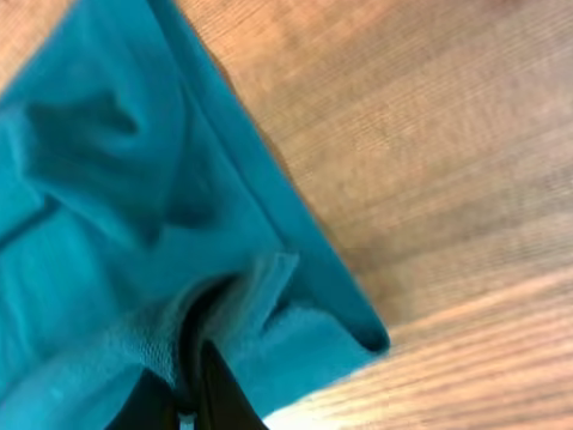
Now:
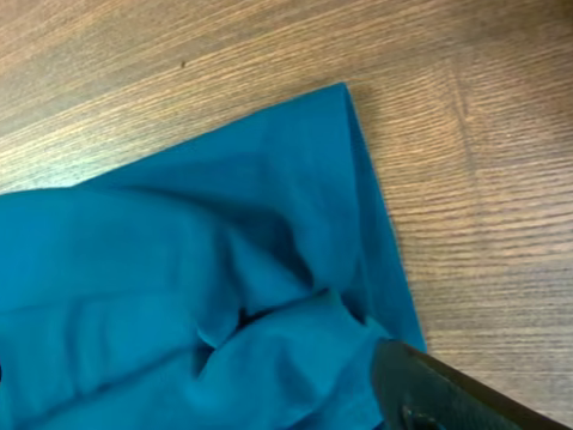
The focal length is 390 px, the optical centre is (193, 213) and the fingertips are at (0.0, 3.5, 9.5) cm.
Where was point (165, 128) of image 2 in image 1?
[11, 64]
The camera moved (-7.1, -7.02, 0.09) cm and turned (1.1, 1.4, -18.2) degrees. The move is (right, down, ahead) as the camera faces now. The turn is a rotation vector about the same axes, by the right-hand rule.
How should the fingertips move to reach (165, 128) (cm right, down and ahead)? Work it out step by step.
In image 1: (11, 64)
Lens distortion: small
Without the rotation = (11, 64) rotated by (-1.1, -1.4, 18.2) degrees = (56, 20)
Parallax in x = 56 − 165 = -109 px
Pixels from centre = 56 − 193 = -137 px
Depth = (focal length × move right − pixels from centre × move ahead) ÷ parallax = (390 × (-7.1) − (-137) × 0.09) ÷ (-109) = (-2769 − (-12.33)) ÷ (-109) = -2756.67 ÷ (-109) = 25.3 cm
Right of the camera = (x − centre x) × depth ÷ focal length = (165 − 193) × 25.3 ÷ 390 = -1.8 cm
Down from the camera = (y − centre y) × depth ÷ focal length = (128 − 213) × 25.3 ÷ 390 = -5.5 cm
From the fingertips = (right, down, depth) − fingertips = (-1.8, -5.5, 25.3) − (0.0, 3.5, 9.5) = (-1.8, -9.0, 15.8) cm
Between the fingers? no
